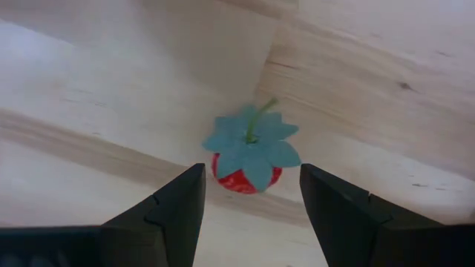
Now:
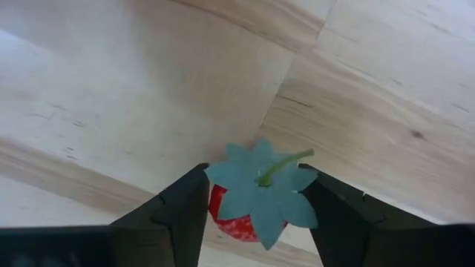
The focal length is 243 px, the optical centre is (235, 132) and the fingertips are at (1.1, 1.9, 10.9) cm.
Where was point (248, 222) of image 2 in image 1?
[242, 175]
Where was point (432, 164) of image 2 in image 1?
[423, 113]
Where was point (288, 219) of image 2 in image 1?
[276, 164]
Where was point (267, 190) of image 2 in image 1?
[254, 145]
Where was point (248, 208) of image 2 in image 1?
[239, 163]
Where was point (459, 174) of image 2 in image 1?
[452, 121]
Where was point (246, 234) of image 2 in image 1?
[245, 186]
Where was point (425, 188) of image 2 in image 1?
[420, 138]
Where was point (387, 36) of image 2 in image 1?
out of view
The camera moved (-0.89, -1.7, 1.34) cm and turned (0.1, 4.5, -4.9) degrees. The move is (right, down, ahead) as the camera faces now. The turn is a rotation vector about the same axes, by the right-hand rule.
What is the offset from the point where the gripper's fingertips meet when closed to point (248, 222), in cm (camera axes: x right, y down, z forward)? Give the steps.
In image 1: (242, 175)
Lens distortion: small
Corrected for the turn = (242, 175) rotated by (-0.1, -4.5, 4.9) degrees = (219, 175)
Disparity in y = 175 - 222 = -47 px
Pixels from centre = 175 - 132 = 43 px
Depth = (focal length * move down - pixels from centre * move ahead) / disparity = (243 * (-1.7) - 43 * 1.34) / (-47) = (-413.1 - 57.62) / (-47) = -470.72 / (-47) = 10.0 cm
Right of the camera = (x - centre x) * depth / focal length = (248 - 235) * 10.0 / 243 = 0.5 cm
Down from the camera = (y - centre y) * depth / focal length = (222 - 132) * 10.0 / 243 = 3.7 cm
From the fingertips = (right, down, depth) - fingertips = (0.5, 3.7, 10.0) - (1.1, 1.9, 10.9) = (-0.6, 1.8, -0.9) cm
Would the fingertips close on that exact spot? maybe
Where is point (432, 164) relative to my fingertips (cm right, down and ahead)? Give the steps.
In image 1: (423, 113)
Lens distortion: small
Corrected for the turn = (423, 113) rotated by (-0.1, -4.5, 4.9) degrees = (395, 129)
Disparity in x = 395 - 432 = -37 px
Pixels from centre = 395 - 235 = 160 px
Depth = (focal length * move right - pixels from centre * move ahead) / disparity = (243 * (-0.89) - 160 * 1.34) / (-37) = (-216.27 - 214.4) / (-37) = -430.67 / (-37) = 11.6 cm
Right of the camera = (x - centre x) * depth / focal length = (432 - 235) * 11.6 / 243 = 9.4 cm
Down from the camera = (y - centre y) * depth / focal length = (164 - 132) * 11.6 / 243 = 1.5 cm
From the fingertips = (right, down, depth) - fingertips = (9.4, 1.5, 11.6) - (1.1, 1.9, 10.9) = (8.3, -0.4, 0.7) cm
Would the fingertips close on that exact spot? no
